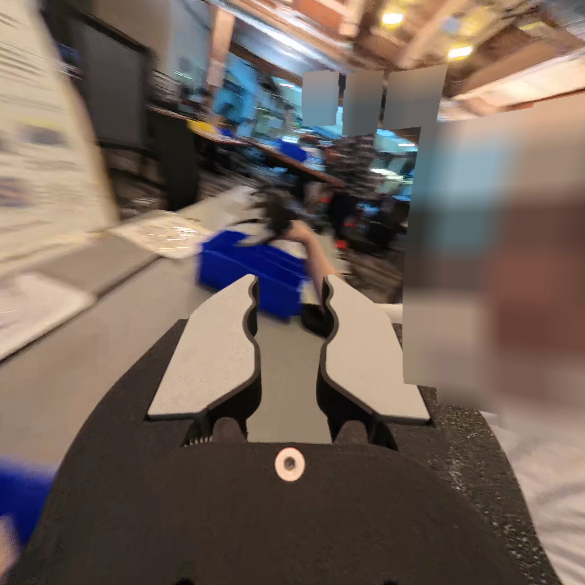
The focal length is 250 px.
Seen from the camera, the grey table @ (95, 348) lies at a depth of 15 in.
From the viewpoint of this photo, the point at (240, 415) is 3 in away.
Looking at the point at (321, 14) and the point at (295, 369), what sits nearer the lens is the point at (295, 369).
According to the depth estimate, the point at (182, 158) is 52 in from the camera.
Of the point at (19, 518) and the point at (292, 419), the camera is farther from the point at (292, 419).
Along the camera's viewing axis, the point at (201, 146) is 183 in out.
